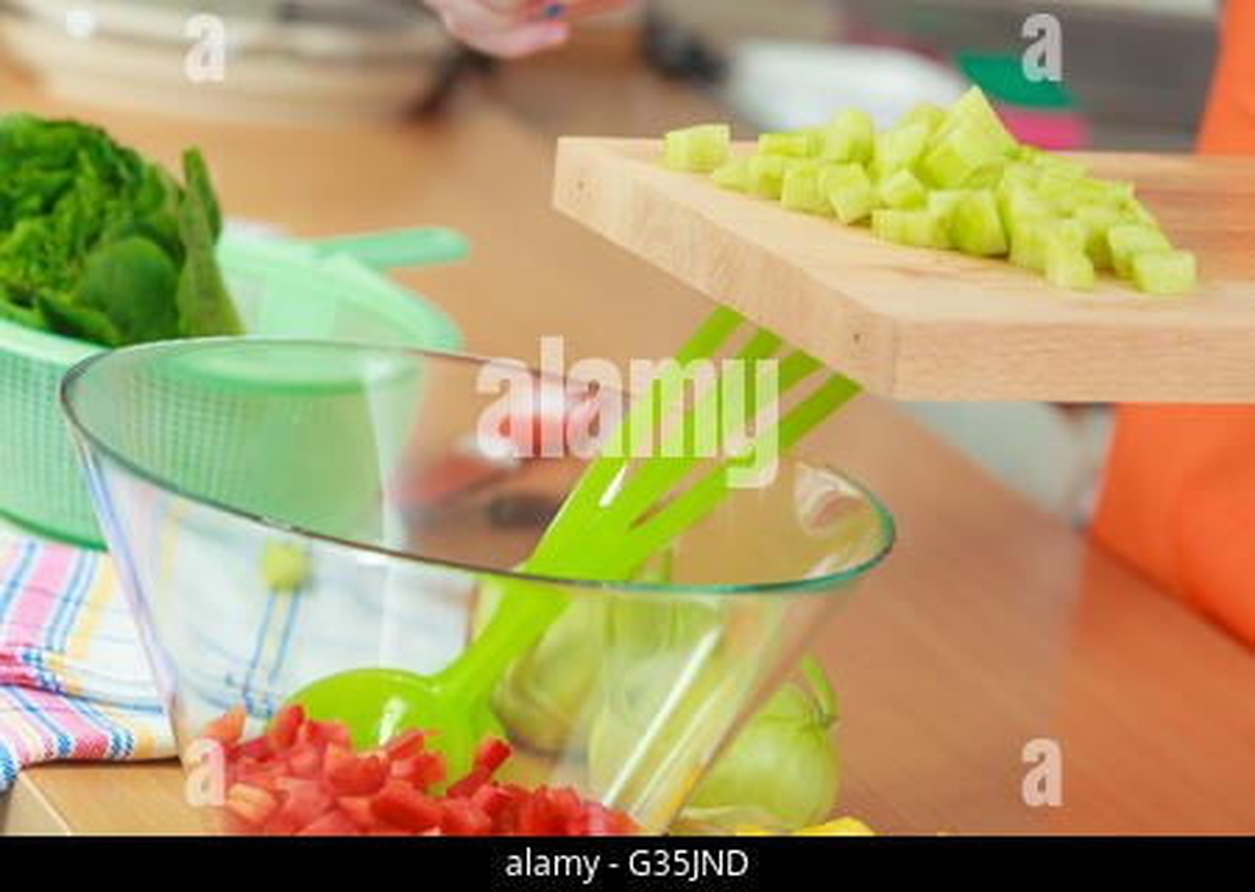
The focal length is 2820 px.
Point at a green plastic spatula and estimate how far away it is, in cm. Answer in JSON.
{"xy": [589, 542], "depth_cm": 83.6}
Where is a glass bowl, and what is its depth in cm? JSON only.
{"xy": [425, 561], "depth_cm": 75.5}
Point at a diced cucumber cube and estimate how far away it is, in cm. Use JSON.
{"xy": [960, 157], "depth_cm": 87.6}
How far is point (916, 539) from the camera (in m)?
1.229
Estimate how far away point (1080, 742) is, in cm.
103.5
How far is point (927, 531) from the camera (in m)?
1.243
